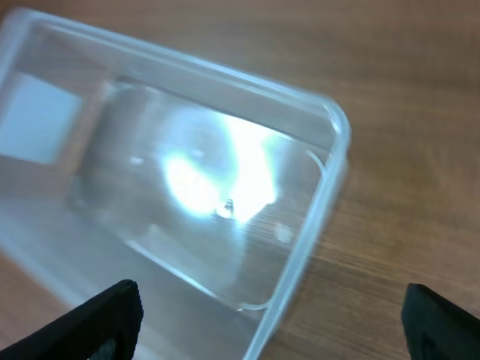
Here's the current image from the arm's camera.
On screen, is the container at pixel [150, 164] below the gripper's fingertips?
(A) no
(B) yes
(A)

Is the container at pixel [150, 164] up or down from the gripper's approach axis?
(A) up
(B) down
(B)

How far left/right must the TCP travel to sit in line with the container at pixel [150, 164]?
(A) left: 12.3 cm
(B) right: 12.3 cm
(A)

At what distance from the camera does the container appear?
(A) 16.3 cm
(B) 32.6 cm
(B)

